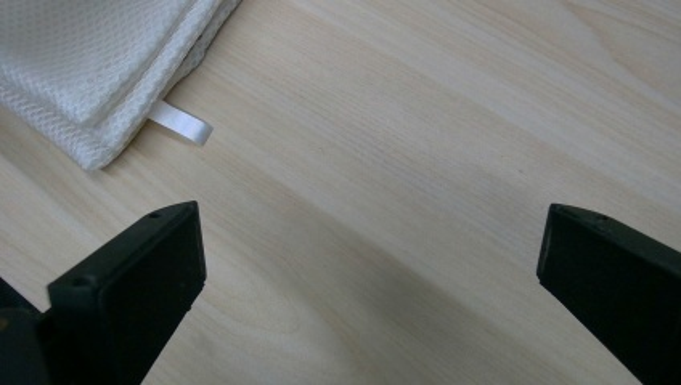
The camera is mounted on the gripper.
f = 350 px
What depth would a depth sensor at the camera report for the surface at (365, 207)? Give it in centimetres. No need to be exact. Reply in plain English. 16 cm from the camera.
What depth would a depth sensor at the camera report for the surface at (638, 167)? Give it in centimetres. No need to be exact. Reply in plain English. 15 cm from the camera.
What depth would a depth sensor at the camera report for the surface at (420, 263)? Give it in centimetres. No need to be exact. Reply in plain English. 15 cm from the camera.
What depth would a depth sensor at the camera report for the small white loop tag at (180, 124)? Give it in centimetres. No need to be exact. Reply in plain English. 17 cm from the camera.
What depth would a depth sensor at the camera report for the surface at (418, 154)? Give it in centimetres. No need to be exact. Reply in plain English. 16 cm from the camera.
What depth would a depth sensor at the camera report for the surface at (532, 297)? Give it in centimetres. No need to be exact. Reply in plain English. 14 cm from the camera.
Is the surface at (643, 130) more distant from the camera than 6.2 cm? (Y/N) Y
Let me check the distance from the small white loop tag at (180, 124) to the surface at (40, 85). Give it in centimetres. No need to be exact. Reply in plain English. I get 8 cm.
